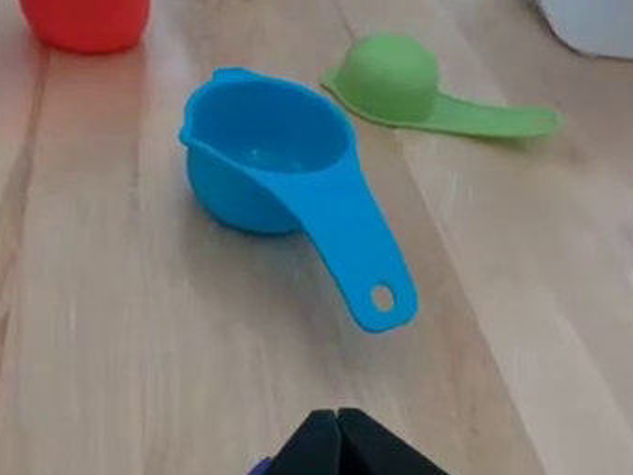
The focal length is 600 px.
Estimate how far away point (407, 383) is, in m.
0.225
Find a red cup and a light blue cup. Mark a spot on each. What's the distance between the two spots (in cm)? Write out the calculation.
Red cup: at (91, 36), depth ≈ 31.5 cm
Light blue cup: at (277, 180), depth ≈ 22.2 cm
Offset in the image plane ≈ 13.9 cm
Depth offset = 31.5 - 22.2 = 9.3 cm
Distance = √(offset in the image plane² + depth offset²) = √(13.9² + 9.3²) = 16.7 cm
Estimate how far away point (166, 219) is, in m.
0.256
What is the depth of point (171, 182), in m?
0.271
